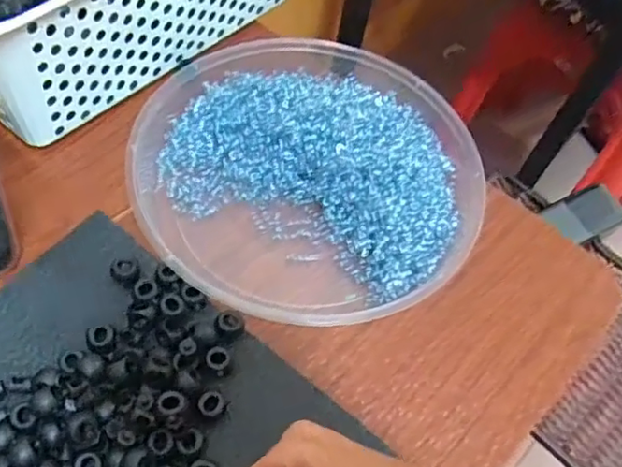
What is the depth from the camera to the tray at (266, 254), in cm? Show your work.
Edge pixels: (127, 185), (487, 188)
Physical size across the view: about 25.0 cm
Apparent size = sqrt((487 - 127)^2 + (188 - 185)^2) = 360 px
Focal length: about 590 px
Distance from the camera = focal length * physical size / apparent size = 590 * 25.0 / 360 = 41.0 cm
